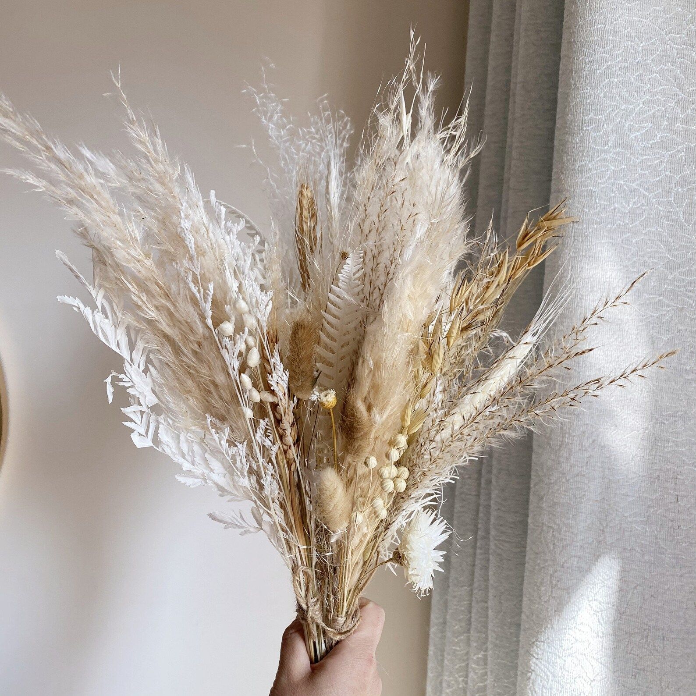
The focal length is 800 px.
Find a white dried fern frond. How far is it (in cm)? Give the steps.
Pixel: (340, 327)
Opposite edges: (339, 409), (356, 249)
Apparent span = √((356 - 339)² + (409 - 249)²) = 161 px
True span ≈ 10.8 cm
Distance from the camera = focal length · true span / apparent span = 800 · 10.8 / 161 = 53.7 cm
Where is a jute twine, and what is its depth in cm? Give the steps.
Pixel: (333, 625)
Opposite edges: (297, 608), (354, 629)
Apparent span = √((354 - 297)² + (629 - 608)²) = 61 px
True span ≈ 4.4 cm
Distance from the camera = focal length · true span / apparent span = 800 · 4.4 / 61 = 57.7 cm
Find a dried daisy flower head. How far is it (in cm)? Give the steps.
Pixel: (422, 549)
Opposite edges: (416, 591), (427, 509)
Apparent span = √((427 - 416)² + (591 - 509)²) = 83 px
True span ≈ 5.8 cm
Distance from the camera = focal length · true span / apparent span = 800 · 5.8 / 83 = 55.9 cm
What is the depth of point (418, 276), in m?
0.52
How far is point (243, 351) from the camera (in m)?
0.54
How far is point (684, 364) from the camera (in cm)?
60.2
